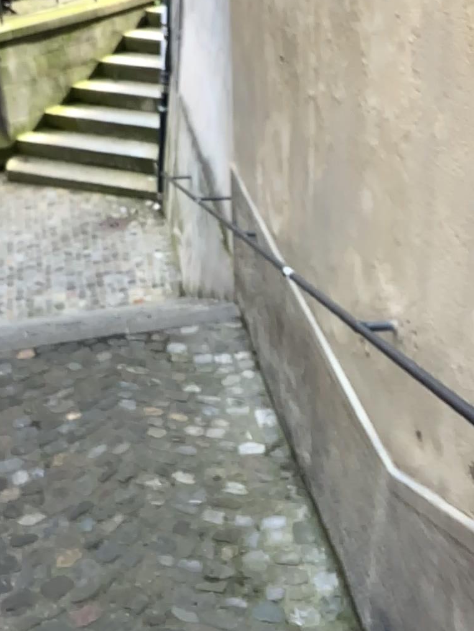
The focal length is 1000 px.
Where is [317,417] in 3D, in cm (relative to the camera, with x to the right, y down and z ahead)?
(27, 34, 347)

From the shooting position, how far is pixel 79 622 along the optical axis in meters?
3.36

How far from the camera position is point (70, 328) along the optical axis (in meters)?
4.94

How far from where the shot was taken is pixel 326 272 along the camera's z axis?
10.5ft

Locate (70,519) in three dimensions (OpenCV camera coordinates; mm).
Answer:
(-623, 759, 3785)

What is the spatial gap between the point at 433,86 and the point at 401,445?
100cm

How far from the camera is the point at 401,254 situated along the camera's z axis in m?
2.46

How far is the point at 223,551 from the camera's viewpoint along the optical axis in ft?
11.9

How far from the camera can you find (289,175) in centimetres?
355

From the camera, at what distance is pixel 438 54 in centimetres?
203

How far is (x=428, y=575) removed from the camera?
2.55m

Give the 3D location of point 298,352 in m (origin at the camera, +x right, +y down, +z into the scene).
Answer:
(0.22, 0.13, 3.71)

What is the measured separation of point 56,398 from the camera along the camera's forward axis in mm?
4481
